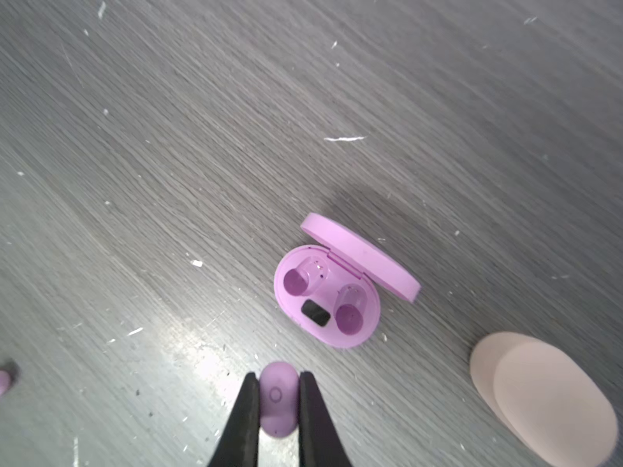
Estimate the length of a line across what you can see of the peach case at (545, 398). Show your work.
Physical size ≈ 4.2 cm
Edge pixels: (512, 432), (578, 365)
Apparent size = √((578 − 512)² + (432 − 365)²) = 94 px
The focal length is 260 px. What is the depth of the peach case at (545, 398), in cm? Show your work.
Distance from the camera = focal length × physical size / apparent size = 260 × 4.2 / 94 = 11.6 cm
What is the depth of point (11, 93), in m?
0.18
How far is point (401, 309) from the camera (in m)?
0.15
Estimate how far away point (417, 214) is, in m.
0.15
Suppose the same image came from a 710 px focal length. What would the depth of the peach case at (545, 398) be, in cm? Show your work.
Distance from the camera = focal length × physical size / apparent size = 710 × 4.2 / 94 = 31.7 cm
